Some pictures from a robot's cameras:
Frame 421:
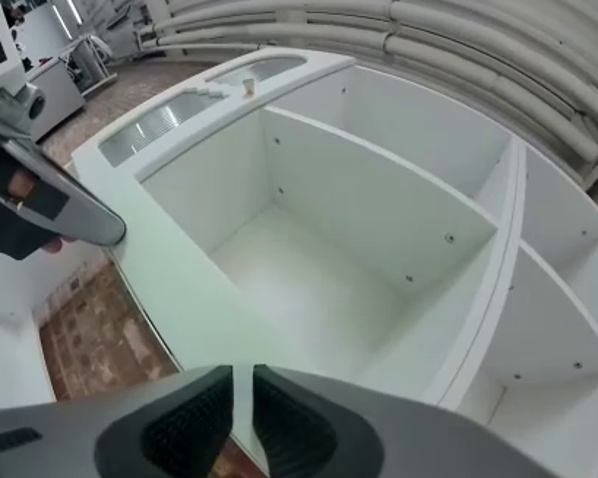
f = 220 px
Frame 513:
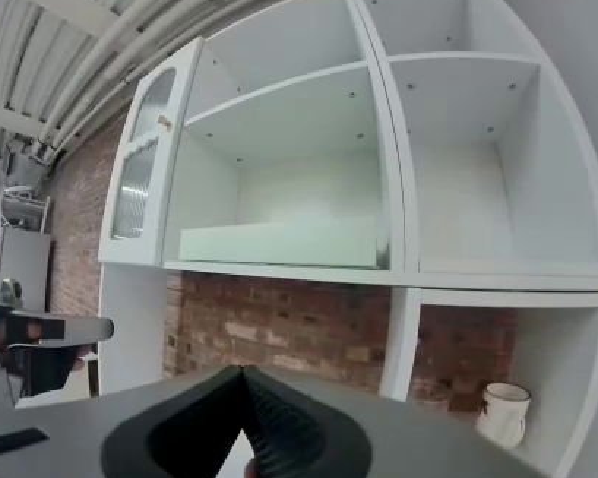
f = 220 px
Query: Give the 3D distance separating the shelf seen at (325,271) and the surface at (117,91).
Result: 196.7 centimetres
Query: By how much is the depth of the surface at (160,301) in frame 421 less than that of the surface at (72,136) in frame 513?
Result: 126.5 centimetres
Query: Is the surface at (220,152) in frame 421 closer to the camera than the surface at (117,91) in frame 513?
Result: yes
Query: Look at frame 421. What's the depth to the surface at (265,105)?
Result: 36.4 centimetres
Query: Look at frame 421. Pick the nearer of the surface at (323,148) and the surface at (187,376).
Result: the surface at (187,376)
